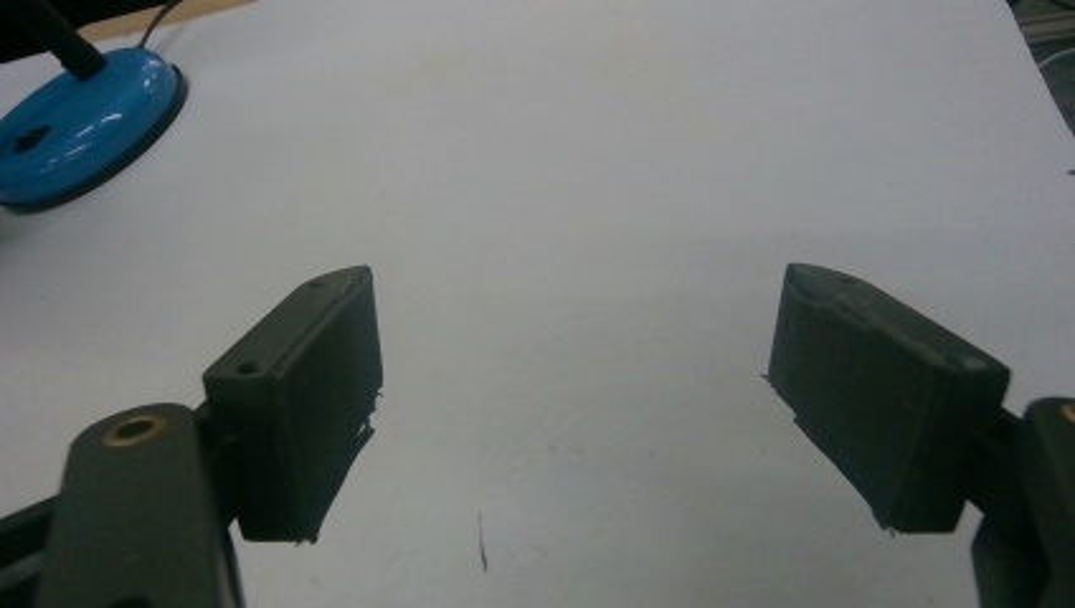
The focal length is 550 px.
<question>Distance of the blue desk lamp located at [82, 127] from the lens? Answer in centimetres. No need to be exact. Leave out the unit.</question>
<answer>33</answer>
